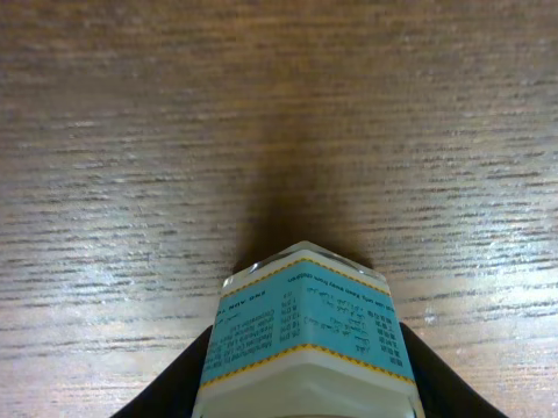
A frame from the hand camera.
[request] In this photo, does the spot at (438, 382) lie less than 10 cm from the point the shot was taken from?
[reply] yep
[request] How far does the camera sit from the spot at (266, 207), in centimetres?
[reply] About 8.4 cm.
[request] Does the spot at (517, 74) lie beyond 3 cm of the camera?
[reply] yep
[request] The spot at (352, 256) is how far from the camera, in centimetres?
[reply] Looks like 9.1 cm.
